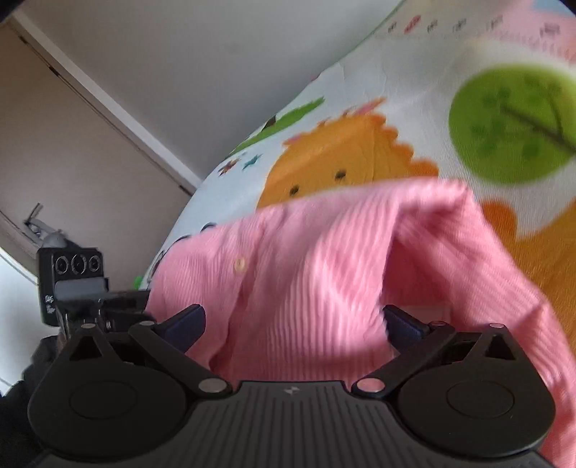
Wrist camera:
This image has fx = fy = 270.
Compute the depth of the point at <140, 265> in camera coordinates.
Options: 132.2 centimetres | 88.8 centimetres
132.2 centimetres
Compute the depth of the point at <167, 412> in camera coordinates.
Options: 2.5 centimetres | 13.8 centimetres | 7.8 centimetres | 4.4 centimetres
4.4 centimetres
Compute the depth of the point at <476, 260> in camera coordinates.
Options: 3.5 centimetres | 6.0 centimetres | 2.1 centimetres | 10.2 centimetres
10.2 centimetres
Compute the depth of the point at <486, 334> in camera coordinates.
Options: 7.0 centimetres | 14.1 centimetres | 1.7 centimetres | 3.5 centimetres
7.0 centimetres
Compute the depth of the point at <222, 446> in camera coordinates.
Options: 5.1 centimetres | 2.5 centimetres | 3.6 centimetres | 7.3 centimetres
3.6 centimetres
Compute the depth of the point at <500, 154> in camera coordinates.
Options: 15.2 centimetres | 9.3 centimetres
15.2 centimetres
